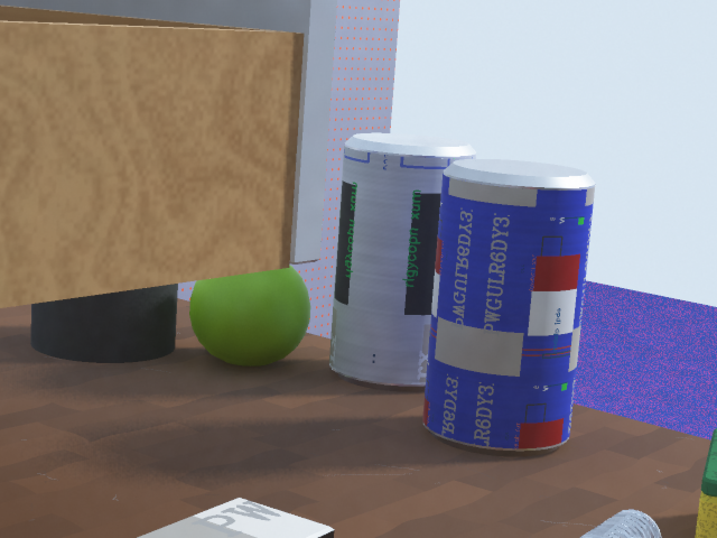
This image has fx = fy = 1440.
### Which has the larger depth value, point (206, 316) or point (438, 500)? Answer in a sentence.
Given point (206, 316) and point (438, 500), the farther one from the lens is point (206, 316).

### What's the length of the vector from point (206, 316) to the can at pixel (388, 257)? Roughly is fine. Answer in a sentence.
The vector from point (206, 316) to the can at pixel (388, 257) has a length of 97 millimeters.

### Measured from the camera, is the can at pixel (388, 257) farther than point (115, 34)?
Yes.

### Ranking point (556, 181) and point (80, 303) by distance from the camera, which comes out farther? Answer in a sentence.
In this photo, of point (556, 181) and point (80, 303), the more distant one is point (80, 303).

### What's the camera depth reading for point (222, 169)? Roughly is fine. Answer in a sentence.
Along the camera's viewing axis, point (222, 169) is 422 millimeters out.

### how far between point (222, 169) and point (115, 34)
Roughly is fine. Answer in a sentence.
A straight line from point (222, 169) to point (115, 34) would be 57 millimeters long.

